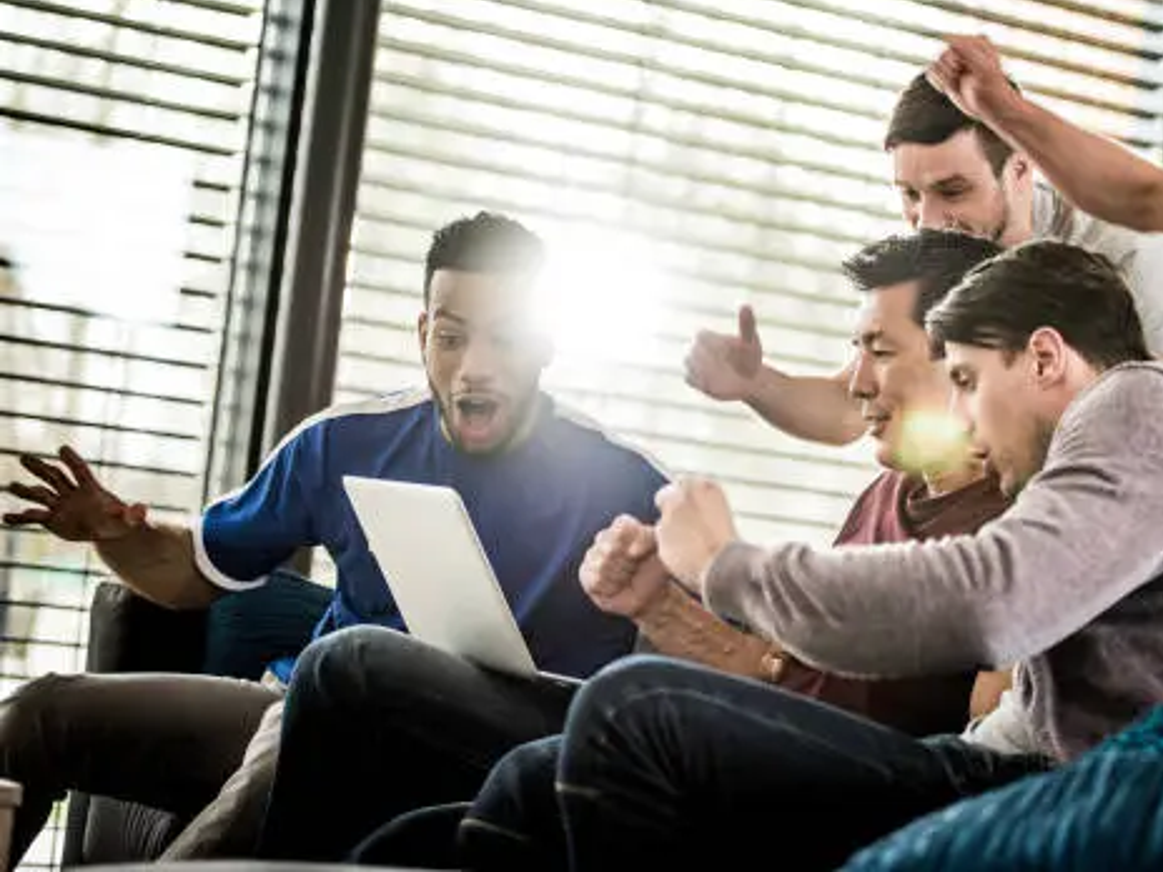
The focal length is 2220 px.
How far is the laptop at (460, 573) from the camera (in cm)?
232.8
